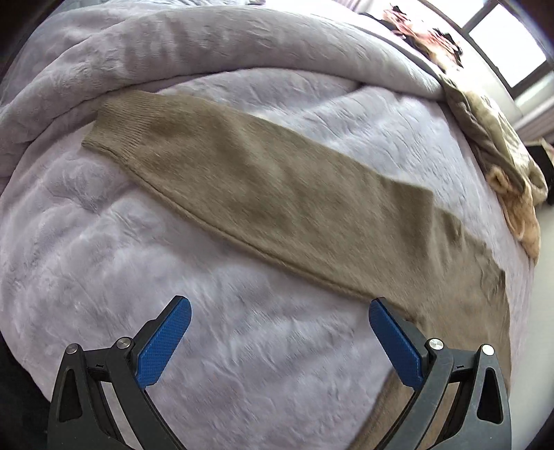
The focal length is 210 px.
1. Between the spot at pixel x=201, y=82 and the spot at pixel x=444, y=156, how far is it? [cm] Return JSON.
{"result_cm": 42.1}
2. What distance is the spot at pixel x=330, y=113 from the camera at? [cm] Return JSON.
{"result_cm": 23.5}
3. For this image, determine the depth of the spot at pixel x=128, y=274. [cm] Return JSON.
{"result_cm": 14.4}
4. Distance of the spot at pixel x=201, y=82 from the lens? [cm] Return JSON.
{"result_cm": 18.4}
